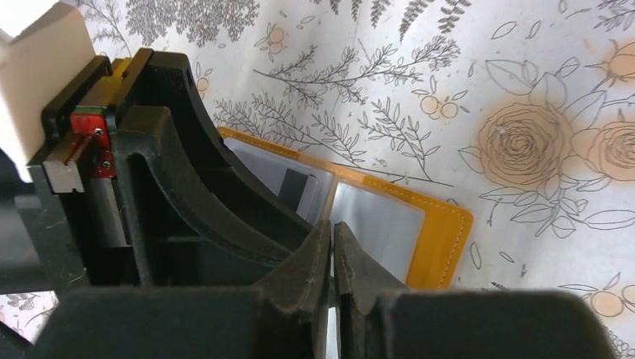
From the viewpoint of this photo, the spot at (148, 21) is 27.0 cm away.
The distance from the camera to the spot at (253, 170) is 21.8 cm.
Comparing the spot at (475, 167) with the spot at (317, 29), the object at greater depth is the spot at (317, 29).
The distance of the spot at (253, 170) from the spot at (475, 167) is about 12.4 cm.
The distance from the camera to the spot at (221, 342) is 3.1 cm.
